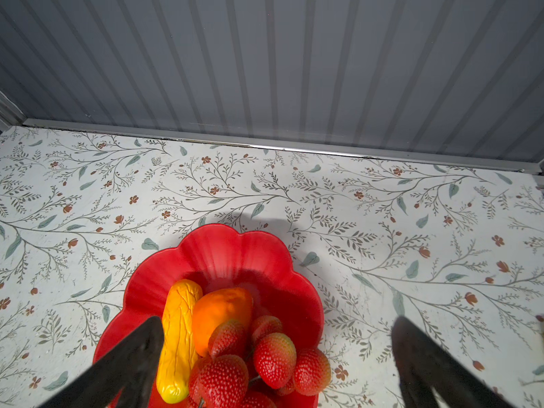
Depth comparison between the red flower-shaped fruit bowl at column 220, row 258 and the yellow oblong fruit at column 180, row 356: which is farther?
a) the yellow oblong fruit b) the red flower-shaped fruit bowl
b
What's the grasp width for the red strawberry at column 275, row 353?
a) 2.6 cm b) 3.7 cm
b
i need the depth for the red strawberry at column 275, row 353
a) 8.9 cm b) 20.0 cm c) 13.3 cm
b
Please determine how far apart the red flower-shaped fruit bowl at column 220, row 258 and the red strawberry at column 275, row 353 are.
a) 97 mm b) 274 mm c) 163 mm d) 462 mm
c
